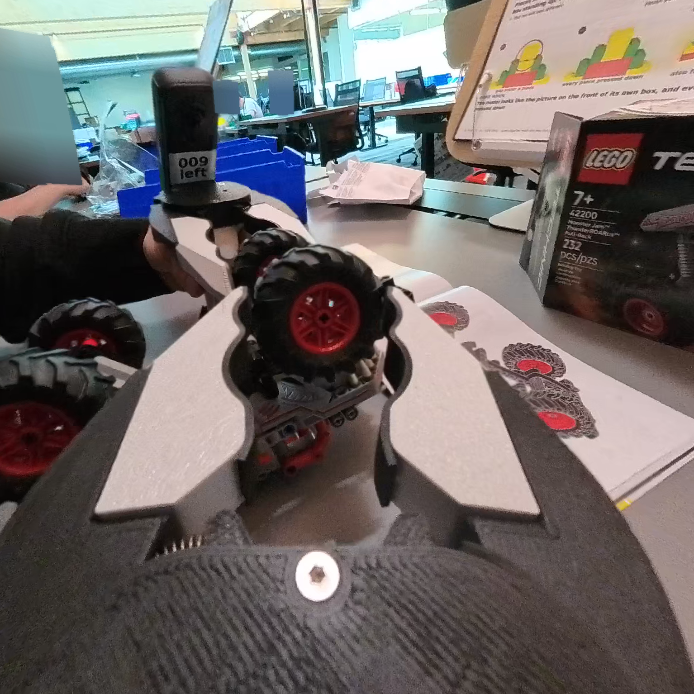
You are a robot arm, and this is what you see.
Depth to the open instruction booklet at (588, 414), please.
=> The camera is 0.227 metres from the open instruction booklet at (588, 414).
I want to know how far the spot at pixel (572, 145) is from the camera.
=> Its depth is about 0.258 metres.
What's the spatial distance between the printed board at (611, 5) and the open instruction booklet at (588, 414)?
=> roughly 0.382 metres
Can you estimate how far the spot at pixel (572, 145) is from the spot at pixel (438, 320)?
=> Somewhere around 0.151 metres.
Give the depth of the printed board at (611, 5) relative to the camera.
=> The depth is 0.333 metres.
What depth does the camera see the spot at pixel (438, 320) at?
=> Close to 0.294 metres.
